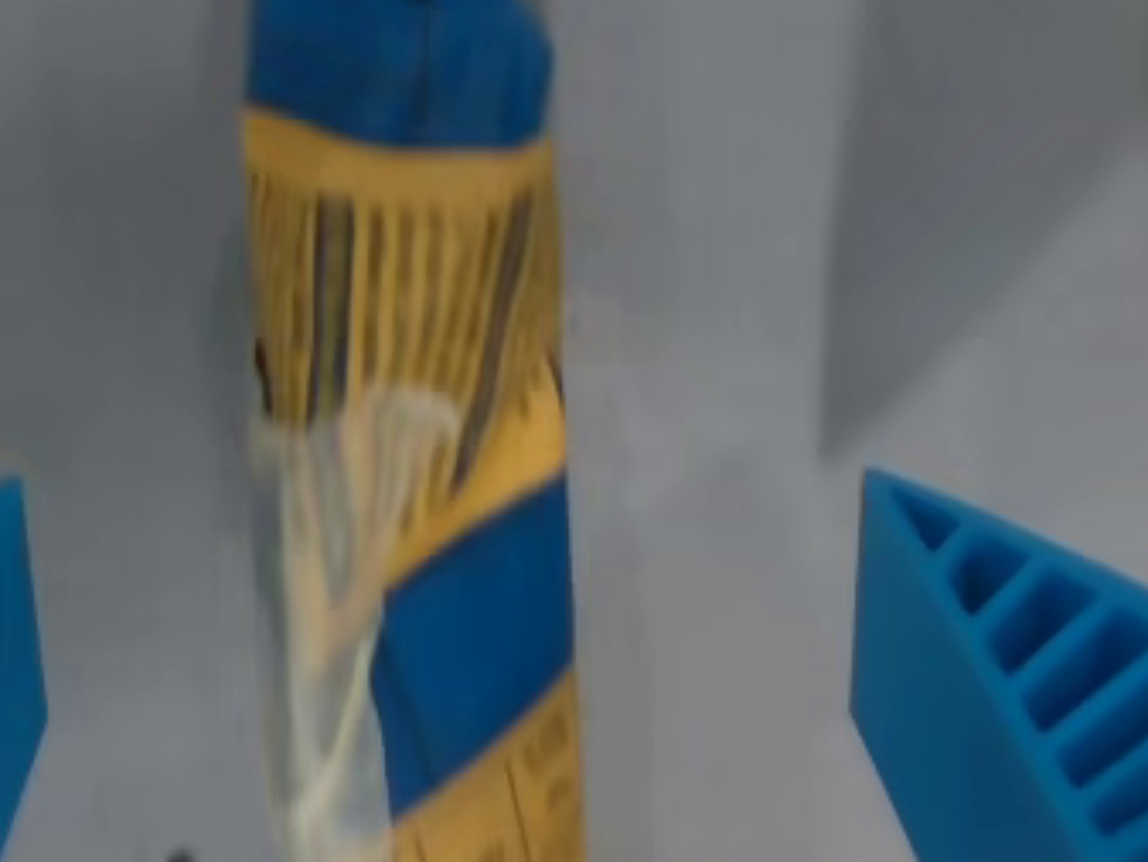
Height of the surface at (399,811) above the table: 0.033 meters
